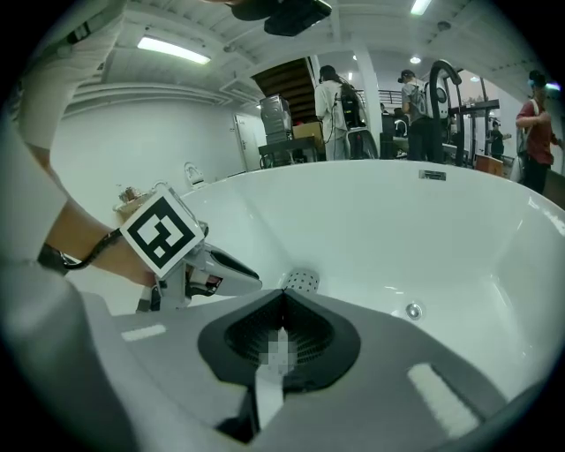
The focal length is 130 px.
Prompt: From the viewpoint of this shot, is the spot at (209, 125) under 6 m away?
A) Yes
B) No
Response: A)

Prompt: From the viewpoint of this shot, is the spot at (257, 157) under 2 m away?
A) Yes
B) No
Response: B)

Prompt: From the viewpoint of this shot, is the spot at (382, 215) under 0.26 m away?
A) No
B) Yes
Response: A)

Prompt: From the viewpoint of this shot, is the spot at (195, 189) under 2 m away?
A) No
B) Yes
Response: A)

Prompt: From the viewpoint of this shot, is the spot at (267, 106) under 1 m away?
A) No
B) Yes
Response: A)

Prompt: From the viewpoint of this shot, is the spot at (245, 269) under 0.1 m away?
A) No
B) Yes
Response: A)

